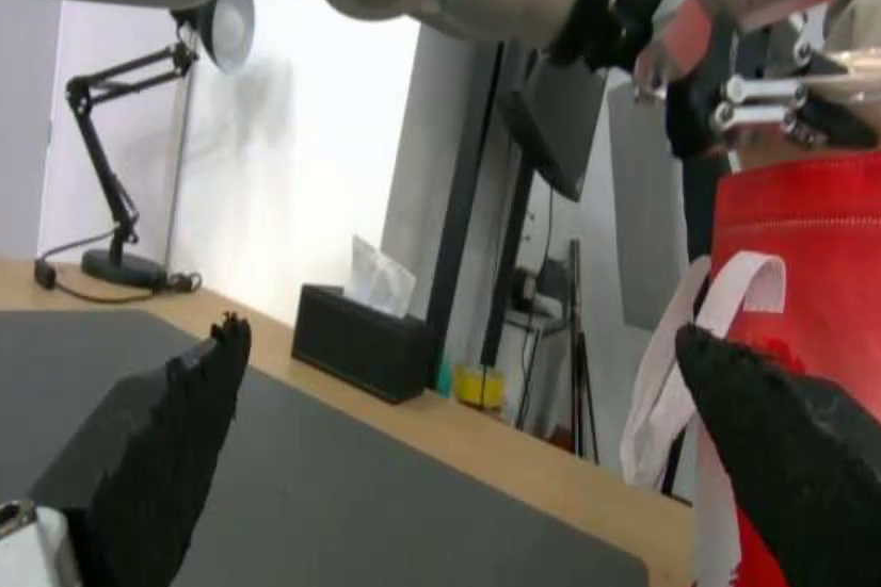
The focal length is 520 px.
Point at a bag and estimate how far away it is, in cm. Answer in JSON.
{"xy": [821, 241], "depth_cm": 24.3}
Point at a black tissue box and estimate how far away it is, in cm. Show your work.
Pixel: (377, 351)
Opposite edges: (296, 318), (430, 370)
Size in the image = sqrt((430 - 296)^2 + (370 - 318)^2) = 144 px
Real size: about 23.5 cm
Depth = focal length * real size / size in the image = 520 * 23.5 / 144 = 84.9 cm
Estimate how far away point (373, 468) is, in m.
0.55
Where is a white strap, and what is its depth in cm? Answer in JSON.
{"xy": [750, 281], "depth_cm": 25.5}
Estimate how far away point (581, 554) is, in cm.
53.4
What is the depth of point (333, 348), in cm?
83.5
